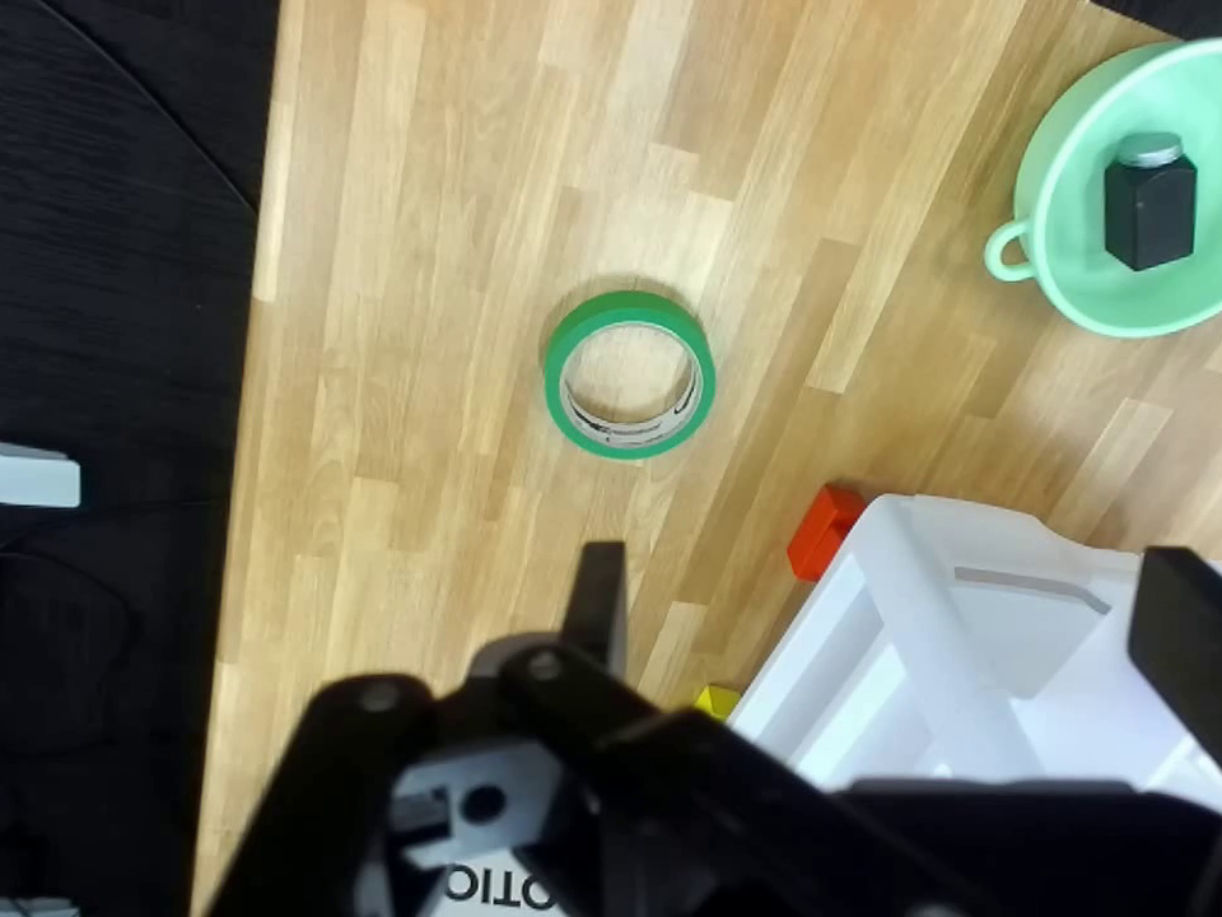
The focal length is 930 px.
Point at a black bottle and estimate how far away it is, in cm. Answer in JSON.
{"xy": [1151, 213], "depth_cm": 51.2}
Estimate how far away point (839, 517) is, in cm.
62.0
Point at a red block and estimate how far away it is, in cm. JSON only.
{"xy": [824, 531], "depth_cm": 62.4}
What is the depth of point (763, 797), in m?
0.086
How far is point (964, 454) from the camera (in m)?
0.638
